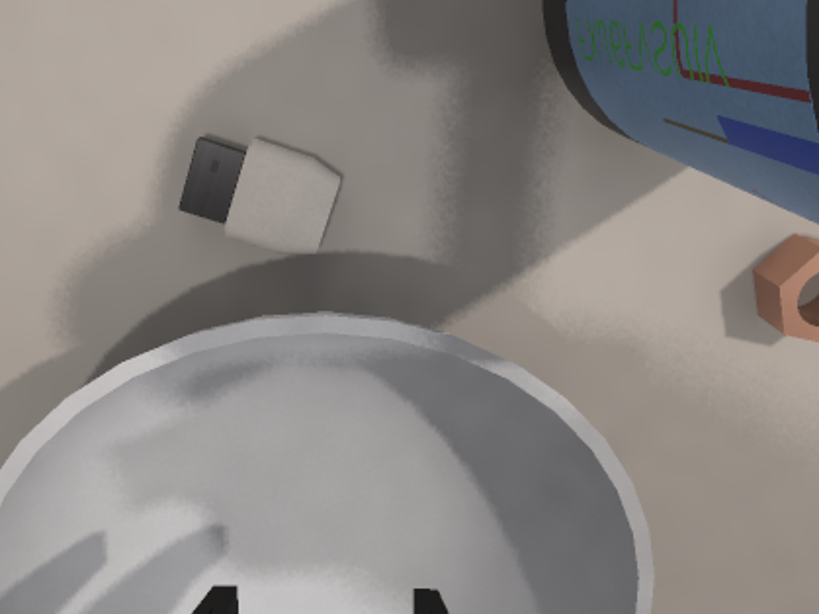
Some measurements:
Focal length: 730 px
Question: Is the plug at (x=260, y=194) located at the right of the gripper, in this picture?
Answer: No

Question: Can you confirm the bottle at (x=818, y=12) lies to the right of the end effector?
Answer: Yes

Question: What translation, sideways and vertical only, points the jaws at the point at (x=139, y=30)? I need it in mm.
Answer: Left by 36 mm and up by 82 mm

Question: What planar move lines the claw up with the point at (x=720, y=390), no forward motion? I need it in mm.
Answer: Right by 83 mm and up by 5 mm

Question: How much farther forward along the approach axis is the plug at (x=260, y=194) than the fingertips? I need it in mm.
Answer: 43 mm

